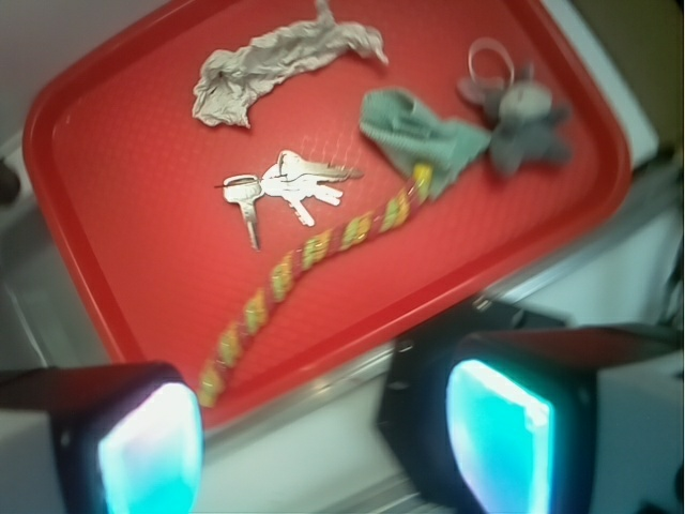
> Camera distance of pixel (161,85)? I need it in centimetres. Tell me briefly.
Pixel (161,85) lies at roughly 27.0 centimeters from the camera.
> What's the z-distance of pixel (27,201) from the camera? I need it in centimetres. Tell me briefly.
The distance from the camera to pixel (27,201) is 28.5 centimeters.
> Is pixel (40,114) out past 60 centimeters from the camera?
No
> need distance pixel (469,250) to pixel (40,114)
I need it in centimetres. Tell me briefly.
The distance separating pixel (469,250) and pixel (40,114) is roughly 34.9 centimeters.
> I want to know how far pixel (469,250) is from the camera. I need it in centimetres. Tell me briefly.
Relative to the camera, pixel (469,250) sits at a depth of 25.3 centimeters.
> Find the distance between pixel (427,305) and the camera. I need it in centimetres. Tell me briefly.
The distance between the lens and pixel (427,305) is 24.0 centimeters.
